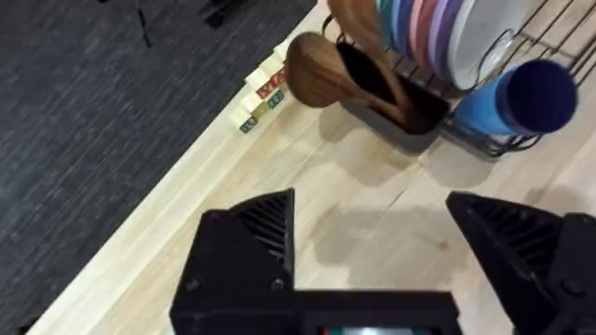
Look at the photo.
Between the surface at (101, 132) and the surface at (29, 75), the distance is 0.7 meters.
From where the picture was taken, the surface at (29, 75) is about 1.9 meters away.
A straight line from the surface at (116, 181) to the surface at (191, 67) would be 0.7 meters long.
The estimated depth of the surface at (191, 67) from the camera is 1.7 meters.
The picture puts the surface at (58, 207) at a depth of 1.7 meters.
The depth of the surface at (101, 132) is 1.7 meters.
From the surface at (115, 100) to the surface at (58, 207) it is 0.6 meters.
